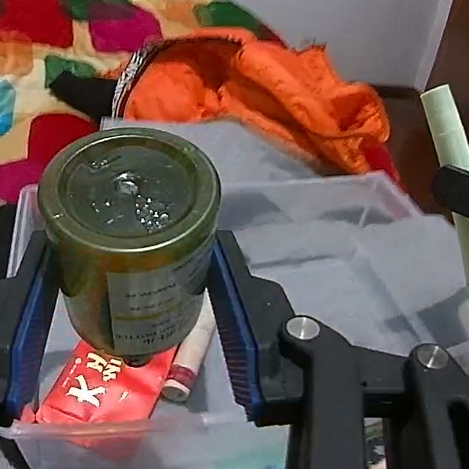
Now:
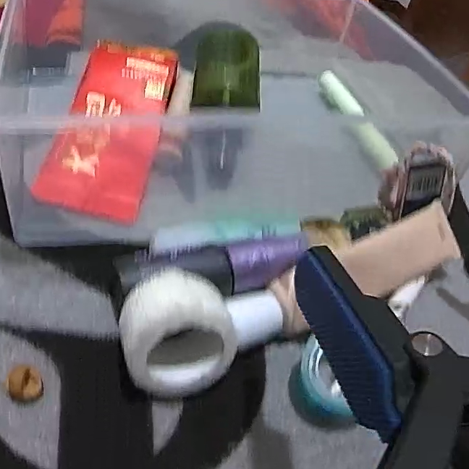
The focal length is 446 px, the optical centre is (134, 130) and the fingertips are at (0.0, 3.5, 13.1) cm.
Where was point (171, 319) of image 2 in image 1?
out of view
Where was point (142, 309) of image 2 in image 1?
out of view
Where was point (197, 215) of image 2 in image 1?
[206, 455]
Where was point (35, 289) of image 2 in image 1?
out of view
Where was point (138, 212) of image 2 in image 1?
[148, 451]
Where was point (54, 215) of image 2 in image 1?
[69, 452]
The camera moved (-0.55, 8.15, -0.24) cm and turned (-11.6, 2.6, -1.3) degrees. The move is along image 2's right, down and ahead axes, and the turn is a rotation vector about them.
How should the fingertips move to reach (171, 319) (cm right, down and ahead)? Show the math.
Same point in image 1: out of view, so can't triangulate
Estimated depth ~ 12.9 cm
Right of the camera ~ 1.1 cm
Down from the camera ~ 5.8 cm
Offset = (right, down, depth) - fingertips = (1.1, 5.8, 12.9) - (0.0, 3.5, 13.1) = (1.1, 2.3, -0.2) cm
Would closing now pinch that exact spot? no
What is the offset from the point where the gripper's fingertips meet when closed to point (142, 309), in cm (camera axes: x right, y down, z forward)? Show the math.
Same point in image 1: out of view, so can't triangulate
Estimated depth ~ 13.4 cm
Right of the camera ~ 0.3 cm
Down from the camera ~ 5.7 cm
Offset = (right, down, depth) - fingertips = (0.3, 5.7, 13.4) - (0.0, 3.5, 13.1) = (0.3, 2.2, 0.3) cm
Would closing now pinch that exact spot? no
